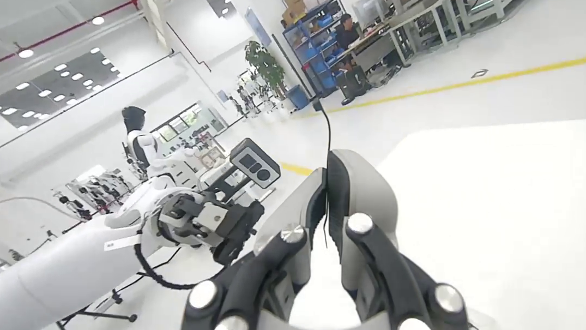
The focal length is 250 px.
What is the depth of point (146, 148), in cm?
240.9
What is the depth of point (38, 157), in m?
4.768
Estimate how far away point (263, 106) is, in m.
6.496
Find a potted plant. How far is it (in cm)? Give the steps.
Position in the image: (267, 67)
Edge pixels: (247, 44), (285, 89)
Apparent size = sqrt((285 - 247)^2 + (89 - 44)^2) = 59 px
True size ≈ 134.7 cm
Depth = focal length * true size / apparent size = 250 * 134.7 / 59 = 570.8 cm
